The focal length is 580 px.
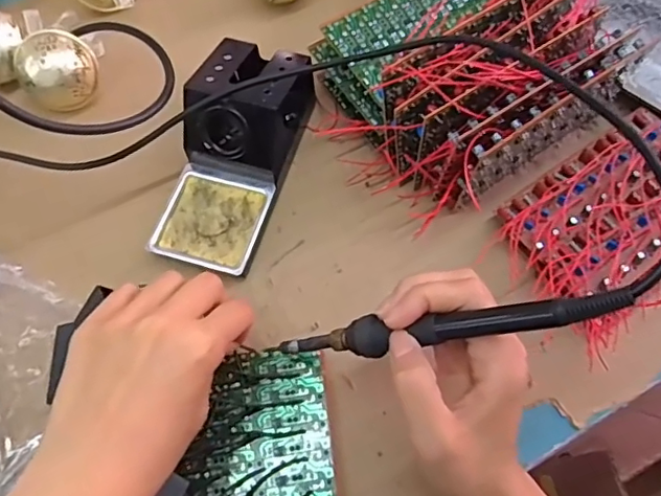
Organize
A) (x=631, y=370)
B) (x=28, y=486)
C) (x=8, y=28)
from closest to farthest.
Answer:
(x=28, y=486) → (x=631, y=370) → (x=8, y=28)

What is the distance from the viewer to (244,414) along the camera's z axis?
367 millimetres

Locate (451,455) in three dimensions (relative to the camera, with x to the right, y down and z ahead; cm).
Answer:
(5.8, 9.7, 28.2)

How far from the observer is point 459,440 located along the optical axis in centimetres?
28.3

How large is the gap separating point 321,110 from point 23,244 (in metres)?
0.242

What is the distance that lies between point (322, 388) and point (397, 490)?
7.3cm

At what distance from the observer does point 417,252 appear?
1.348 feet

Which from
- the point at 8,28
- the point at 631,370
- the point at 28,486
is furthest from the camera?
the point at 8,28

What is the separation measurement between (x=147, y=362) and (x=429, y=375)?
0.438ft

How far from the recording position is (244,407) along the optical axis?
370 millimetres

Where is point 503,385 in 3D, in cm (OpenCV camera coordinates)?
(8.5, 6.6, 28.8)

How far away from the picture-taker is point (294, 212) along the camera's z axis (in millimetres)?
431

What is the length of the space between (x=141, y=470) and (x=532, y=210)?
0.284 meters

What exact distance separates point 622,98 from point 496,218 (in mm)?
158

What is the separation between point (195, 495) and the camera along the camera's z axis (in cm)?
35.2

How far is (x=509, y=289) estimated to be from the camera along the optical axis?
374 millimetres

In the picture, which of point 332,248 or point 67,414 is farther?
point 332,248

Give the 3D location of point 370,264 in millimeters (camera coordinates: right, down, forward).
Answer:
(29, 10, 413)

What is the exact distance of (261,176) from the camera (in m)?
0.422

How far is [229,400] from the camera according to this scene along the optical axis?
37.1cm

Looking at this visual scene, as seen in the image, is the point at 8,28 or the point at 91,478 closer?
the point at 91,478

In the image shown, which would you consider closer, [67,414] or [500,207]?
[67,414]

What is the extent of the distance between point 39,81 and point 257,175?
18.1 cm
